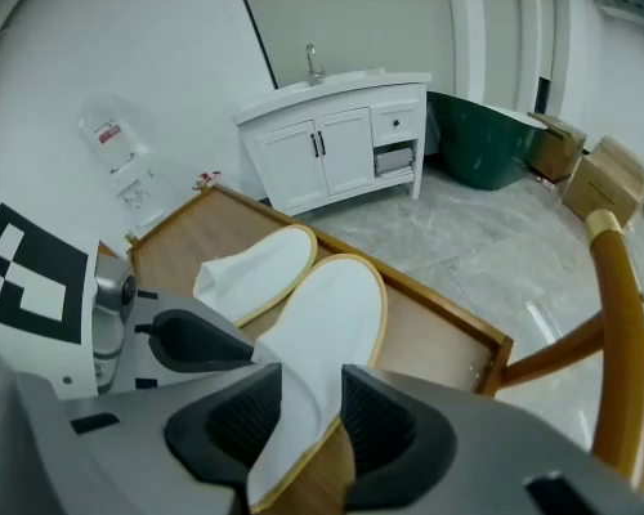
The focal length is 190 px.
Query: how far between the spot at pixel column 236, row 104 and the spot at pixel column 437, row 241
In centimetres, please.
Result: 147.9 cm.
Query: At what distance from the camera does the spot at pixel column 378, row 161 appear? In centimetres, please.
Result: 106.3 cm.
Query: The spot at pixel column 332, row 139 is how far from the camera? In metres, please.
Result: 0.910 m.
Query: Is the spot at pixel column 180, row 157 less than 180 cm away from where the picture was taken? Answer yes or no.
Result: Yes.
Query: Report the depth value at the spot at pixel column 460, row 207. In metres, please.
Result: 1.146 m.
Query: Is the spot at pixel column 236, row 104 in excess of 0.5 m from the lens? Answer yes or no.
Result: Yes.
